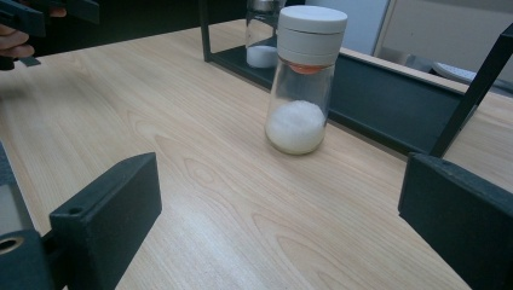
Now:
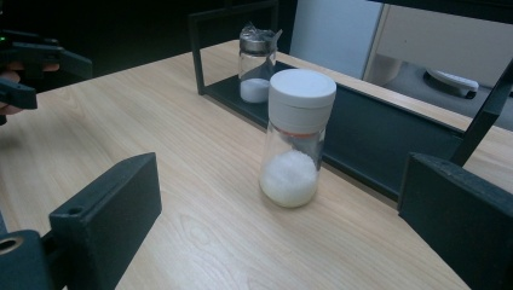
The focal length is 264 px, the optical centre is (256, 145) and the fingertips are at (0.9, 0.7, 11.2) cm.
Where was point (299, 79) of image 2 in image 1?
[310, 9]
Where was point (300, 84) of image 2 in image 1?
[310, 12]
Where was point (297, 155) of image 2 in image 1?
[304, 104]
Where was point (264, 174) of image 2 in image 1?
[270, 120]
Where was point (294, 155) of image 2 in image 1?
[301, 104]
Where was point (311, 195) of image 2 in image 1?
[318, 141]
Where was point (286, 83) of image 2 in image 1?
[296, 11]
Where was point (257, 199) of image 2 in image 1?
[262, 148]
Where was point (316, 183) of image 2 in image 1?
[323, 130]
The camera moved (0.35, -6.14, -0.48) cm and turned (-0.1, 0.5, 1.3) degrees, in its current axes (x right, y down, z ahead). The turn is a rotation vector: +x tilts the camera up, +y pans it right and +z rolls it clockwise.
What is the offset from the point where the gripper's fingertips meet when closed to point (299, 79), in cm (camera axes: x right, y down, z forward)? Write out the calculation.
In image 1: (310, 9)
Lens distortion: small
With the camera's turn undone = (310, 9) rotated by (0.1, -0.5, -1.3) degrees = (305, 7)
Shift in y = 7 - 79 = -72 px
Pixels from centre = 7 - 145 = -138 px
Depth = (focal length * move down - pixels from centre * move ahead) / shift = (264 * (-6.14) - (-138) * (-0.48)) / (-72) = (-1620.96 - 66.24) / (-72) = -1687.2 / (-72) = 23.4 cm
Right of the camera = (x - centre x) * depth / focal length = (299 - 256) * 23.4 / 264 = 3.8 cm
Down from the camera = (y - centre y) * depth / focal length = (79 - 145) * 23.4 / 264 = -5.8 cm
From the fingertips = (right, down, depth) - fingertips = (3.8, -5.8, 23.4) - (0.9, 0.7, 11.2) = (2.9, -6.5, 12.2) cm
Would the fingertips close on that exact spot? no
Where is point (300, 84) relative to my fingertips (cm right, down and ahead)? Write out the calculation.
In image 1: (310, 12)
Lens distortion: small
With the camera's turn undone = (310, 12) rotated by (0.1, -0.5, -1.3) degrees = (305, 10)
Shift in y = 10 - 84 = -74 px
Pixels from centre = 10 - 145 = -135 px
Depth = (focal length * move down - pixels from centre * move ahead) / shift = (264 * (-6.14) - (-135) * (-0.48)) / (-74) = (-1620.96 - 64.8) / (-74) = -1685.76 / (-74) = 22.8 cm
Right of the camera = (x - centre x) * depth / focal length = (300 - 256) * 22.8 / 264 = 3.8 cm
Down from the camera = (y - centre y) * depth / focal length = (84 - 145) * 22.8 / 264 = -5.3 cm
From the fingertips = (right, down, depth) - fingertips = (3.8, -5.3, 22.8) - (0.9, 0.7, 11.2) = (2.9, -6.0, 11.6) cm
Would the fingertips close on that exact spot? no
